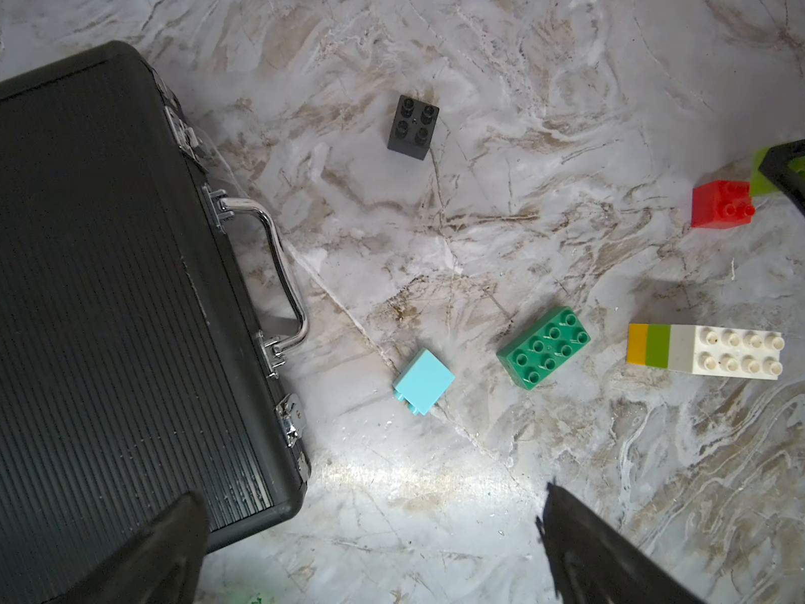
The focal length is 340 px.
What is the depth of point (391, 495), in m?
0.279
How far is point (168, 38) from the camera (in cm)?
26.7
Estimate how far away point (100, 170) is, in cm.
20.5
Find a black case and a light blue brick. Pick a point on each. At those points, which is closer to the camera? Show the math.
Black case: at (93, 395), depth: about 20.5 cm
Light blue brick: at (421, 384), depth: about 26.5 cm
Compare the depths: 20.5 < 26.5
Closer to the camera: black case
